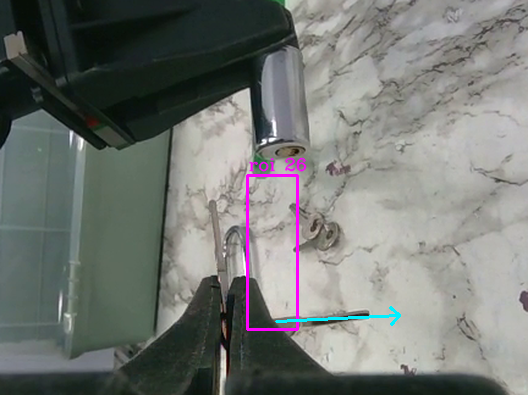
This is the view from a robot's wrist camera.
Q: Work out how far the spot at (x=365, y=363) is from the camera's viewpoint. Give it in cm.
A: Around 27.4 centimeters
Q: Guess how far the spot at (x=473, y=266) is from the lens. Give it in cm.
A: Around 21.9 centimeters
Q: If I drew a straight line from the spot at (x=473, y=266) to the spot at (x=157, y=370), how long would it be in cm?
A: Around 18.2 centimeters
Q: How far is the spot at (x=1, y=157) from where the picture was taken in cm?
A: Around 51.3 centimeters
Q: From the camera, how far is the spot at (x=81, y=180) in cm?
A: Around 53.2 centimeters
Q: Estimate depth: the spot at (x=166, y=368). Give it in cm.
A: Around 7.6 centimeters
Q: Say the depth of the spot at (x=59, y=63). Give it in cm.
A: Around 17.3 centimeters
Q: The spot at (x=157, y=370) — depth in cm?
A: Around 7.6 centimeters
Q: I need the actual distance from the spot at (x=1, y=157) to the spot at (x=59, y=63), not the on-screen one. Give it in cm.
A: Around 40.0 centimeters
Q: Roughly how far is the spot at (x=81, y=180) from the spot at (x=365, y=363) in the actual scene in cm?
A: Around 38.6 centimeters
